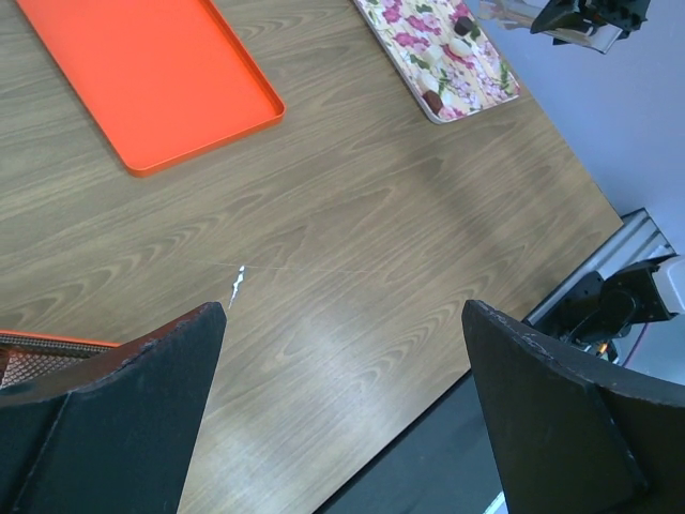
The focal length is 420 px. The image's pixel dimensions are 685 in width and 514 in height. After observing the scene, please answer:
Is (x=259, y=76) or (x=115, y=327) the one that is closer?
(x=115, y=327)

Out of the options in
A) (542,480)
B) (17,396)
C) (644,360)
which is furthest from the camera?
(644,360)

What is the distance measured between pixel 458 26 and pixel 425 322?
528 mm

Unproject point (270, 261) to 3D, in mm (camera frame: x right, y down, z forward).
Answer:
(-84, 2, 461)

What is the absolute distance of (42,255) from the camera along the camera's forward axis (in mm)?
383

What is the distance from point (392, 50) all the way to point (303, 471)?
0.582 m

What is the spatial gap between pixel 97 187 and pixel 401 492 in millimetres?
440

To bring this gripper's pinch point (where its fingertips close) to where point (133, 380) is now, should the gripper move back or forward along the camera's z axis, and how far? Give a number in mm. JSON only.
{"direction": "back", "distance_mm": 63}

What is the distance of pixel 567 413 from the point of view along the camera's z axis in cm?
8.0

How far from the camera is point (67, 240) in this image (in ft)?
1.294

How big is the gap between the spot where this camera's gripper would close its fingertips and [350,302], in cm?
33.2

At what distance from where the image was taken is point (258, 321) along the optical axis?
17.14 inches

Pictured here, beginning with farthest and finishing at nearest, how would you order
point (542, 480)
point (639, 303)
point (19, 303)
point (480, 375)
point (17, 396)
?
point (639, 303)
point (19, 303)
point (480, 375)
point (542, 480)
point (17, 396)

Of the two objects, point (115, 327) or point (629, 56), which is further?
point (629, 56)

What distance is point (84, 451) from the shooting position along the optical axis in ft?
0.232

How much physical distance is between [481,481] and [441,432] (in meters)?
0.071

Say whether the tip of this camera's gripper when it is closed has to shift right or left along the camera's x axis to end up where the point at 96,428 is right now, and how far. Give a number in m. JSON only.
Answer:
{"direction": "left", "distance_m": 0.043}

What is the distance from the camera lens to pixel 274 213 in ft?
1.579

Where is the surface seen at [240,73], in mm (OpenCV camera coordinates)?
(-134, -236, 525)

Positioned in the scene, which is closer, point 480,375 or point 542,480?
point 542,480

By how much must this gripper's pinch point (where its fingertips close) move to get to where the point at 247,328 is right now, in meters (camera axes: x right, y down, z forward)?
(-0.099, 0.052, 0.280)

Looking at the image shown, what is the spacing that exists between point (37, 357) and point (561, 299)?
2.028 ft

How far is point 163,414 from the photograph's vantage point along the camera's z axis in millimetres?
101

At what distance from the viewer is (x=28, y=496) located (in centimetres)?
6.3

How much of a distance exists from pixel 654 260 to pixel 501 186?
22.6cm

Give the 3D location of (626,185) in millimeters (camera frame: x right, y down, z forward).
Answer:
(503, -134, 743)

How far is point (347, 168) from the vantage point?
538 millimetres
